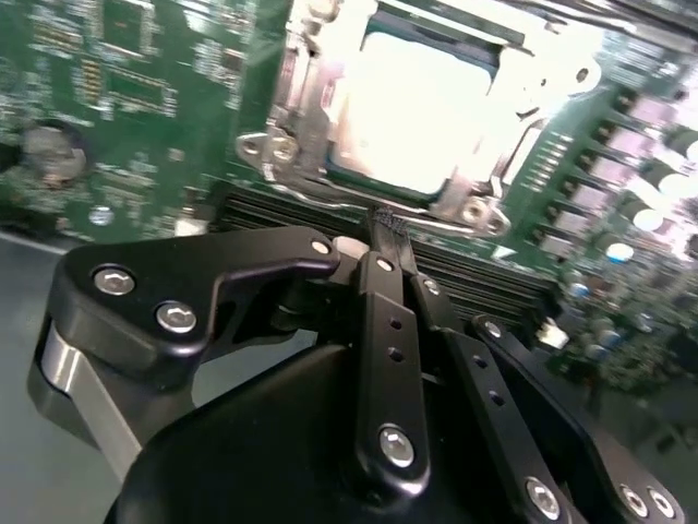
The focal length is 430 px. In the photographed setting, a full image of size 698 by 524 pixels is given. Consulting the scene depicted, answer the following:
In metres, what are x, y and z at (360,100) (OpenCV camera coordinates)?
(0.004, -0.048, 0.132)

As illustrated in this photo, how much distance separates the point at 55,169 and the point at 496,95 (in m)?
0.15

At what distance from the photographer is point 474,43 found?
0.12 metres

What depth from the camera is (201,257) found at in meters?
0.09

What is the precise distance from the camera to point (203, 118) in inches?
5.76

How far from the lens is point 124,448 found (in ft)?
0.22

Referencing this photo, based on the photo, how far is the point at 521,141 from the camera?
0.14m

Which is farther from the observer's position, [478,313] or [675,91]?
[478,313]

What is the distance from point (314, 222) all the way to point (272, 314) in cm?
5.9

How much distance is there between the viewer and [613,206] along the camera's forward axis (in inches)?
6.09

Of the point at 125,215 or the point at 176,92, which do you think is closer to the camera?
the point at 176,92

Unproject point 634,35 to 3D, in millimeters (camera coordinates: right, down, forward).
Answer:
(83, -65, 124)

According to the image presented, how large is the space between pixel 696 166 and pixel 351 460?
5.92 inches

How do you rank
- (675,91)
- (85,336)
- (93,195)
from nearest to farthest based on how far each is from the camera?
(85,336) < (675,91) < (93,195)

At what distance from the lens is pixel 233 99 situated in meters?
0.14

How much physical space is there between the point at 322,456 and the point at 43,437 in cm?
9.7

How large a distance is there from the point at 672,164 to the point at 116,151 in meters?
0.19

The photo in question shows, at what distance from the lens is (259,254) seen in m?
0.10

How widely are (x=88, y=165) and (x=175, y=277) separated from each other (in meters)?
0.10

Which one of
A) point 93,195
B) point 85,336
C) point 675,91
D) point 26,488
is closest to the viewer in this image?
point 85,336

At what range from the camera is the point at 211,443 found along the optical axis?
6.1cm

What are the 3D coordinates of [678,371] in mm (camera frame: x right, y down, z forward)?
(148, 50, 191)

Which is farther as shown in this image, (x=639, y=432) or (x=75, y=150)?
(x=639, y=432)
